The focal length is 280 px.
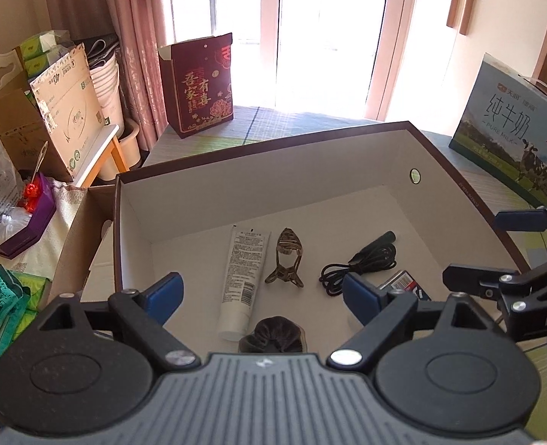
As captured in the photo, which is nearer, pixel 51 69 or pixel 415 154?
pixel 415 154

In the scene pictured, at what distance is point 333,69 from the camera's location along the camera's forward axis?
137.9 centimetres

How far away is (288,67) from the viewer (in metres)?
1.397

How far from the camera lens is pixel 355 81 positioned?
1417 millimetres

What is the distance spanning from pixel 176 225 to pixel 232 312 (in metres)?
0.123

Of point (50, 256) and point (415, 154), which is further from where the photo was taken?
point (50, 256)

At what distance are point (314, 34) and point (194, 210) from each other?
1382 millimetres

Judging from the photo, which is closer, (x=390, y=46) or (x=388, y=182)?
(x=388, y=182)

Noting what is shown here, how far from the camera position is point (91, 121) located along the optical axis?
0.945 meters

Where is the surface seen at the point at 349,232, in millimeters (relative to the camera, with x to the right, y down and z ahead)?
(96, 13, 348)

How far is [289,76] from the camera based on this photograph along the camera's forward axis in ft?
4.711

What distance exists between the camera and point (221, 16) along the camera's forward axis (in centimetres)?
115.7

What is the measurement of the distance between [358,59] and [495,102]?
1.178 m

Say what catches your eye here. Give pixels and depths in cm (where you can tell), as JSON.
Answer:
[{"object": "milk carton box", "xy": [513, 133]}, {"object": "dark velvet scrunchie", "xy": [272, 336], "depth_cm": 23.6}, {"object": "white tube", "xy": [244, 277], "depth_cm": 28.5}, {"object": "brown-rimmed cardboard box", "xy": [440, 155], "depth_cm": 27.7}, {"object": "coiled black cable", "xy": [357, 267]}, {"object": "dark red gift bag", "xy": [198, 83], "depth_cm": 37.9}]

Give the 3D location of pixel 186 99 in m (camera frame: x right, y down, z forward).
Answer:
(-0.134, -0.189, 0.392)

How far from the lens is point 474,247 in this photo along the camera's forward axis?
9.92 inches

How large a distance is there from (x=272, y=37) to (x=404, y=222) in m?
1.321

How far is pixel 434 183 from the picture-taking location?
0.298 meters
